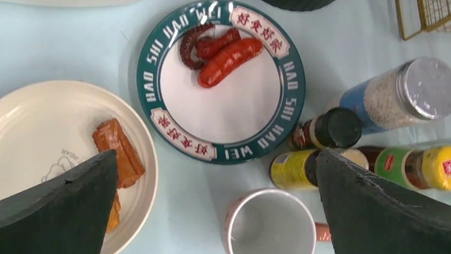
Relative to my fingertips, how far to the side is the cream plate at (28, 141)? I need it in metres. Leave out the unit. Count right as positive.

-0.204

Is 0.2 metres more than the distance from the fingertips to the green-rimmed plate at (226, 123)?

No.

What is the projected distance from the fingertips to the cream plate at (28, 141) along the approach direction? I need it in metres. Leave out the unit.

0.130

